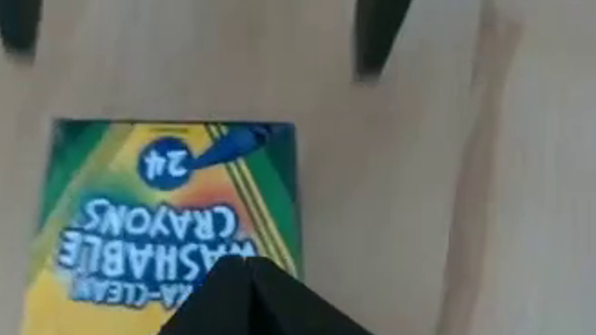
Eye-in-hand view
Which one is more in the foreground, the spot at (137, 224) or the spot at (144, 11)?

the spot at (137, 224)

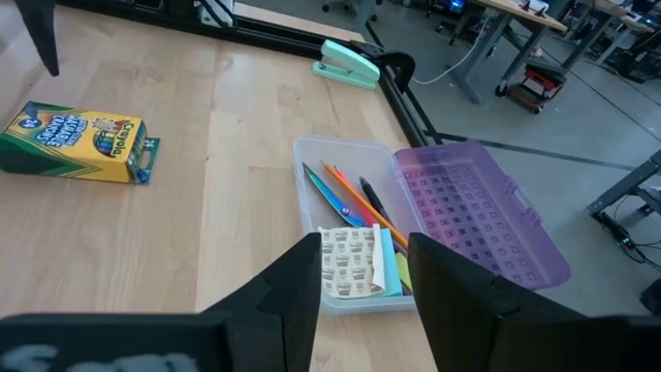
Which one is more in the foreground, the spot at (421, 115) or the spot at (495, 56)?

the spot at (421, 115)

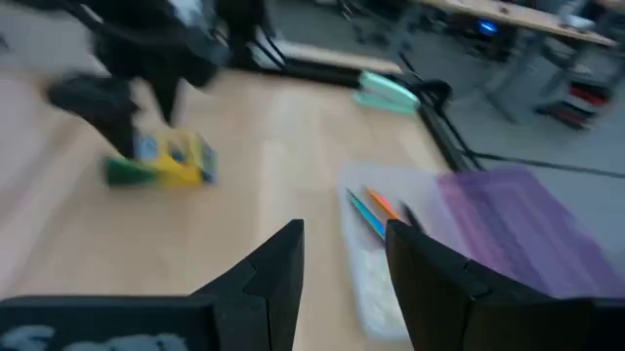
Which one is more in the foreground, the spot at (457, 301) or the spot at (560, 107)?

the spot at (457, 301)

